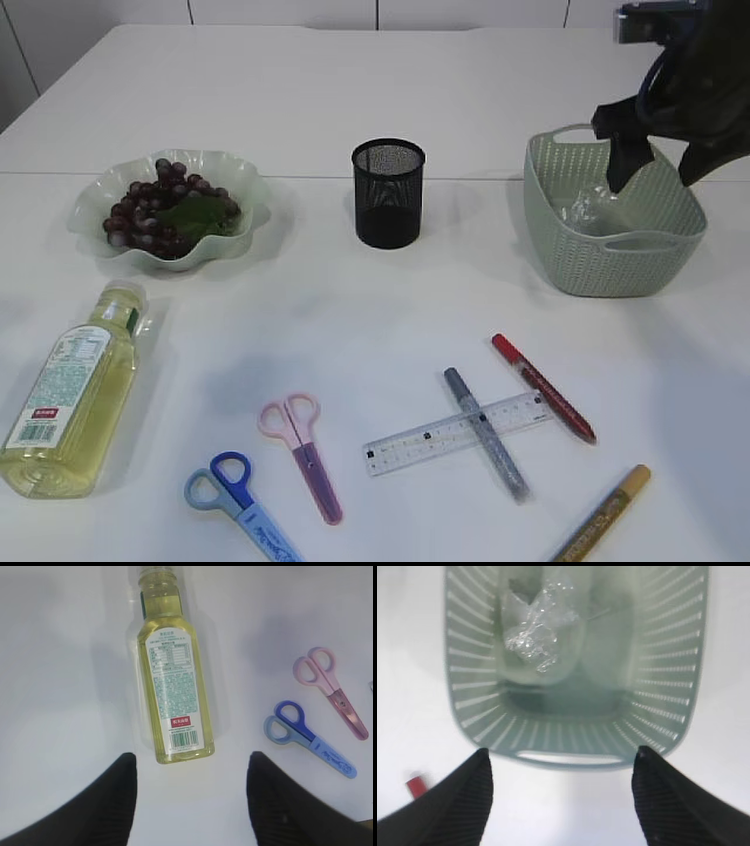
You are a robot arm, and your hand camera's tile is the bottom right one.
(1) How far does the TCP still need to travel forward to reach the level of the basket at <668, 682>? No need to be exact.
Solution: Approx. 10 cm.
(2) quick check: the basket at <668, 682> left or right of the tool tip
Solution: Confirmed: right.
